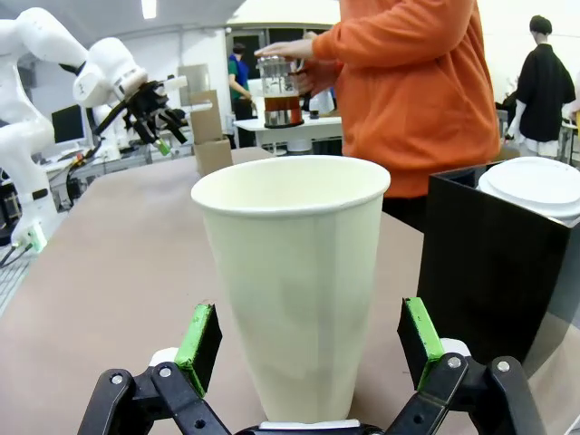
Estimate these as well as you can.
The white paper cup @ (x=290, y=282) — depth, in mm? around 119 mm
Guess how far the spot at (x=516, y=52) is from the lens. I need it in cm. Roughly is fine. around 406 cm
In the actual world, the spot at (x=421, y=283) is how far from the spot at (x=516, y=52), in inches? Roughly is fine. around 239 in
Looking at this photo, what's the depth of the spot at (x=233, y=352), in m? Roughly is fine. around 0.27 m
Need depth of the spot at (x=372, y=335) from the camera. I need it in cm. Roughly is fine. around 27 cm
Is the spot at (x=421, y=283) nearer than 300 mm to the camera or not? yes
